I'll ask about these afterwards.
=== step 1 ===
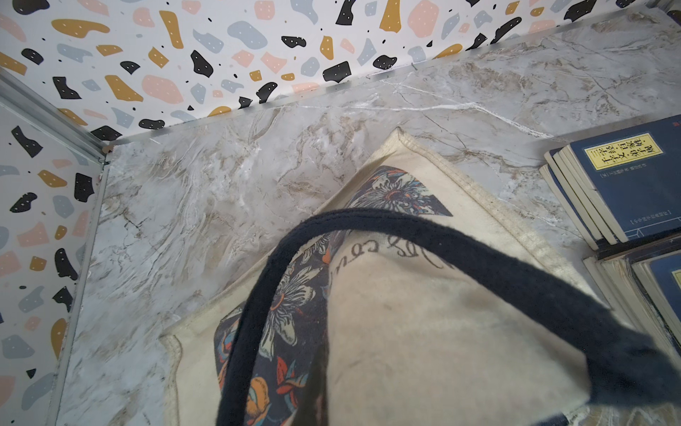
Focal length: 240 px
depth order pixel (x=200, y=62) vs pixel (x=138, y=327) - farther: Pixel (x=200, y=62)
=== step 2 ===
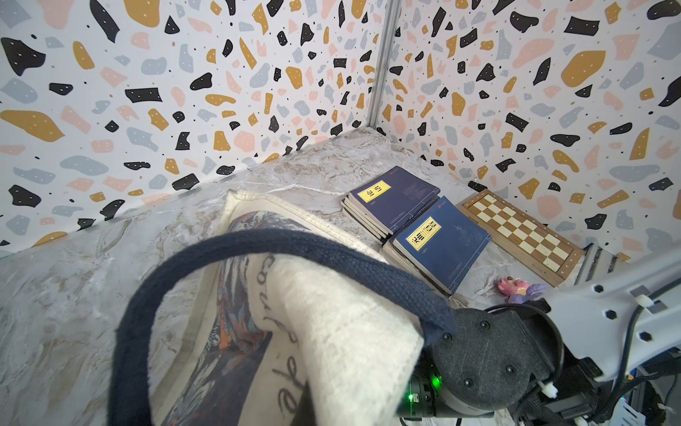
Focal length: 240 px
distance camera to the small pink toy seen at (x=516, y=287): 44.8 cm
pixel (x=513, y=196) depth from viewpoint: 69.6 cm
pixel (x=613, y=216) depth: 56.1 cm
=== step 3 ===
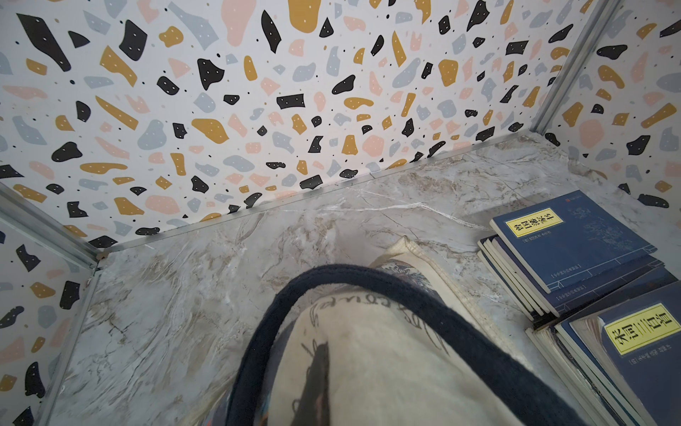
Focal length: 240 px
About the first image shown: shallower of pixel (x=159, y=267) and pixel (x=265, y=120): Pixel (x=159, y=267)
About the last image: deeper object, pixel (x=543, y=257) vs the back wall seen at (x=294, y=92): The back wall seen at (x=294, y=92)
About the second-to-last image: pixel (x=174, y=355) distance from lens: 35.1 cm
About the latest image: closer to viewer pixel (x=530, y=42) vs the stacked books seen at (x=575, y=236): The stacked books seen at (x=575, y=236)
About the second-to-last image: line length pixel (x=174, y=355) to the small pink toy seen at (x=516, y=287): 58.7 cm
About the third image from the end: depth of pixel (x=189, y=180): 42.9 cm
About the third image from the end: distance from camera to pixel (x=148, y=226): 40.2 cm
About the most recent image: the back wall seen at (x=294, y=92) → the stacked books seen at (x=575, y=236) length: 53.8 cm
